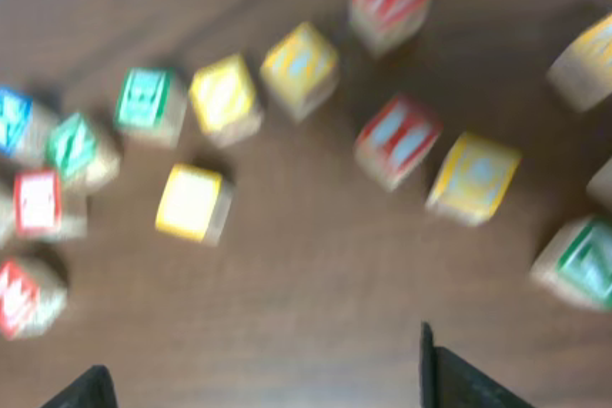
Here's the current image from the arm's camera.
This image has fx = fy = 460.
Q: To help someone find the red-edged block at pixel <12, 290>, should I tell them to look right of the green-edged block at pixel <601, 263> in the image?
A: No
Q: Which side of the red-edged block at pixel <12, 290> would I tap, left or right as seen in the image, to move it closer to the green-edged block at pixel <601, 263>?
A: Left
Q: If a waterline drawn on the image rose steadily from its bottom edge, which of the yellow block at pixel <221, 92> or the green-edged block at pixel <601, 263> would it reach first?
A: The green-edged block
